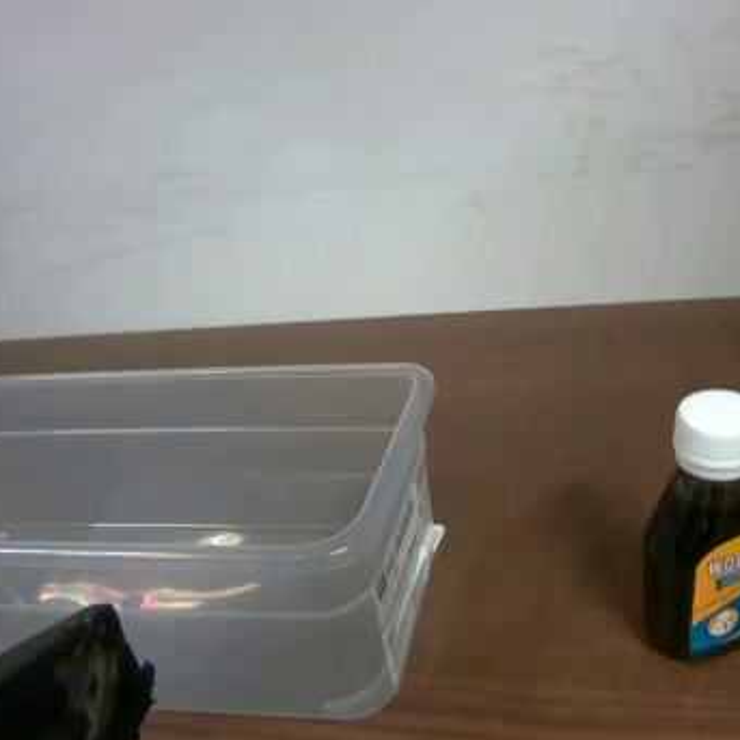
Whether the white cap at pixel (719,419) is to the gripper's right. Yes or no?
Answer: Yes
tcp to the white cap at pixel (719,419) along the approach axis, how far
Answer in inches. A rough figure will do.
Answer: 6 inches
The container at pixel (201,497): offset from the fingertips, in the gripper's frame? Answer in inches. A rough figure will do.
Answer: Left: 6 inches / down: 6 inches / forward: 10 inches
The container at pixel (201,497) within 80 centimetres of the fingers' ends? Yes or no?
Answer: Yes
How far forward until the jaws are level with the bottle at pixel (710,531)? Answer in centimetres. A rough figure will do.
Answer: 14 centimetres
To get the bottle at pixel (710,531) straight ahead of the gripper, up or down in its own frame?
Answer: Down
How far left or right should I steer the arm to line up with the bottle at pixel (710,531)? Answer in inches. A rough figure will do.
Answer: Right: 4 inches
